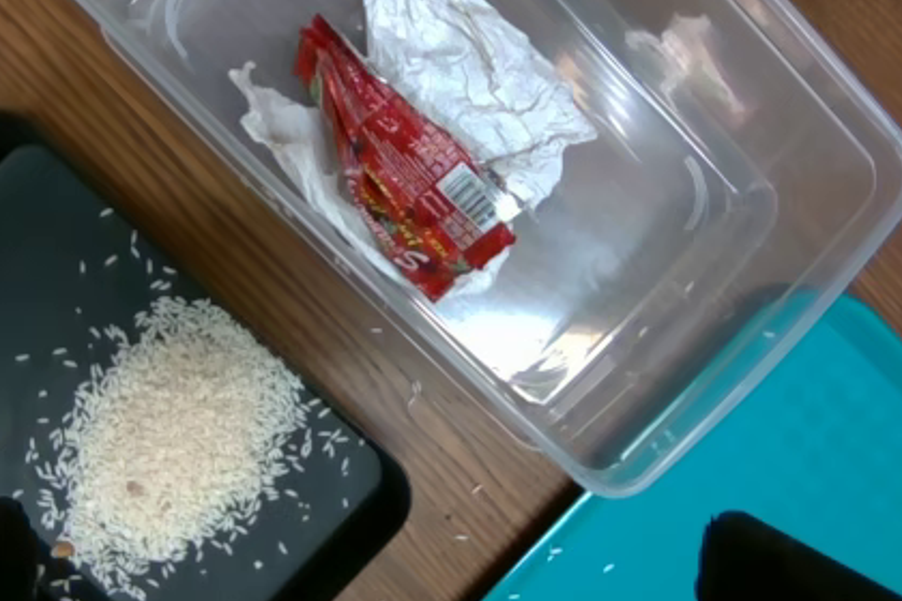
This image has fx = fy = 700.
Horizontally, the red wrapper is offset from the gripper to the right.
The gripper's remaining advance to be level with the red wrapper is 23.0 cm.
